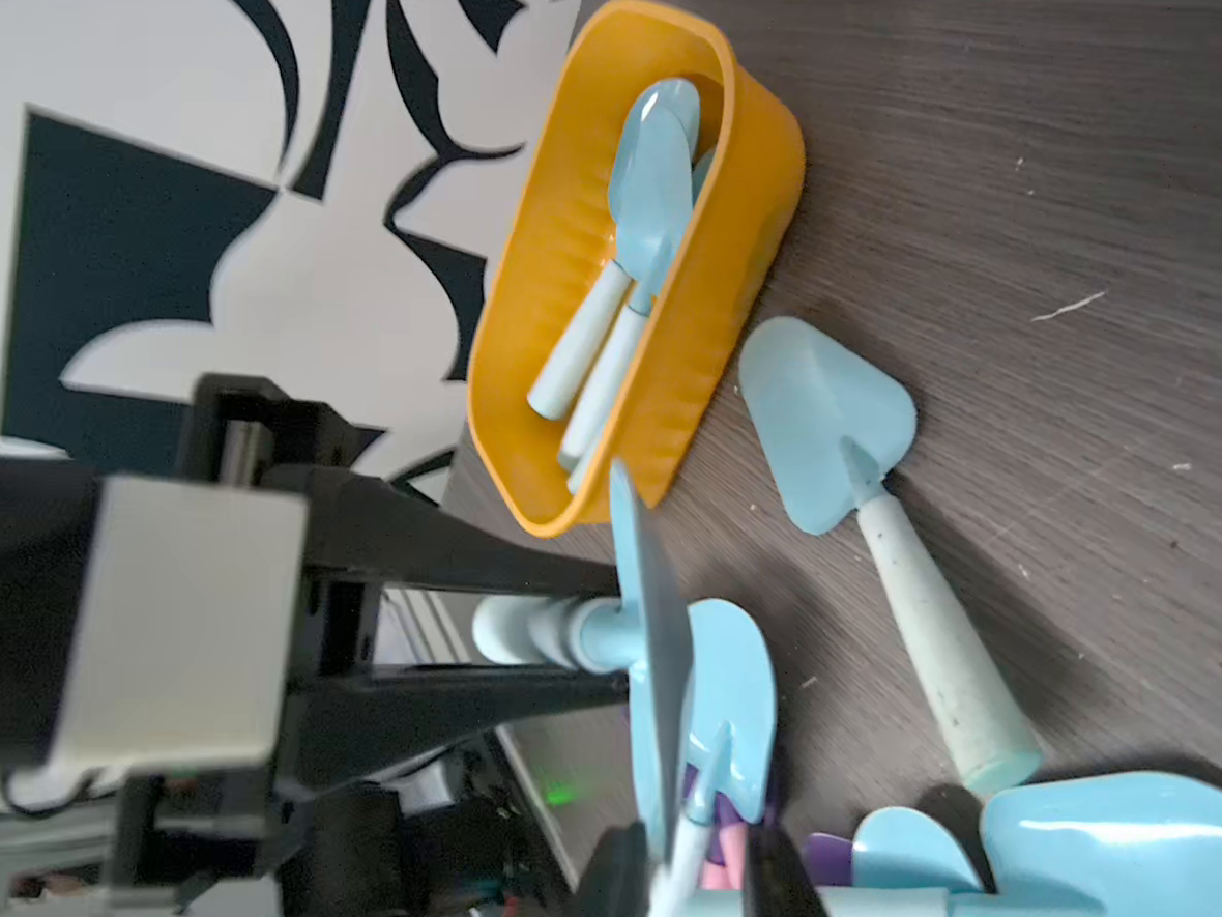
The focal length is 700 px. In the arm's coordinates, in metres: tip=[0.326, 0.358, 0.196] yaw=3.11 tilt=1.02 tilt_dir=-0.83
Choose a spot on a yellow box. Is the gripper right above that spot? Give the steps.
Yellow box: at (753, 211)
Going straight down, the gripper lands at: (712, 860)
Gap right in the image ≈ -0.122 m (as if seen from straight overhead; perspective puts the point's pixel right of the landing spot)
Gap up in the image ≈ 0.191 m
Image right, in the arm's axes = (cos(yaw), sin(yaw)) = (cos(3.11), sin(3.11)) = (-1.000, 0.032)
Image up, in the arm's axes = (-sin(yaw), cos(yaw)) = (-0.032, -1.000)
Move = gap right × image right + gap up × image up = -0.122 × (-1.000, 0.032) + 0.191 × (-0.032, -1.000) = (0.116, -0.195) m
New position = tip + move = (0.326, 0.358) + (0.116, -0.195) = (0.442, 0.163) m
Distance to move = √(0.116² + (-0.195)²) = 0.227 m
Lined up (within 0.02 m)? 0.227 ≥ 0.02, so no
